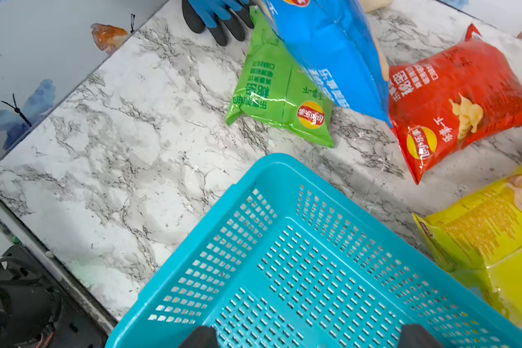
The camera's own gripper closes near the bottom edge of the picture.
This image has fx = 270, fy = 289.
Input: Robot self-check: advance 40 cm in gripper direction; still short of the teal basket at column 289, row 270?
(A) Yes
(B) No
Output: (B) No
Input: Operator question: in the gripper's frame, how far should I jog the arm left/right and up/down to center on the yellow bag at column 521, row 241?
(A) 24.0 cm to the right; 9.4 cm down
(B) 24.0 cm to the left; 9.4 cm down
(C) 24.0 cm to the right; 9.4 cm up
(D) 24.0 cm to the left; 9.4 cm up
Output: (A) 24.0 cm to the right; 9.4 cm down
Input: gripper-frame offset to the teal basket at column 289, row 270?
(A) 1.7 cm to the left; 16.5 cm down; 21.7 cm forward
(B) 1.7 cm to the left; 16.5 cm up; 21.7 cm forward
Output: (A) 1.7 cm to the left; 16.5 cm down; 21.7 cm forward
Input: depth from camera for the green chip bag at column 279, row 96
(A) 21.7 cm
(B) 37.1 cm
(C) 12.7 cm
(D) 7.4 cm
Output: (B) 37.1 cm
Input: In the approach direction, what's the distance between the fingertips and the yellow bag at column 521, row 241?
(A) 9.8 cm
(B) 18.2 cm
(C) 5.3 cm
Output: (B) 18.2 cm
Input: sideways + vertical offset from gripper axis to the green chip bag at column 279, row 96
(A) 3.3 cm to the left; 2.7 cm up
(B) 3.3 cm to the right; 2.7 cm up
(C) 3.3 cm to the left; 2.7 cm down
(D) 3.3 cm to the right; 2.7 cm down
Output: (A) 3.3 cm to the left; 2.7 cm up
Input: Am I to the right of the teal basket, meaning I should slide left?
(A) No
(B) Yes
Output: (B) Yes
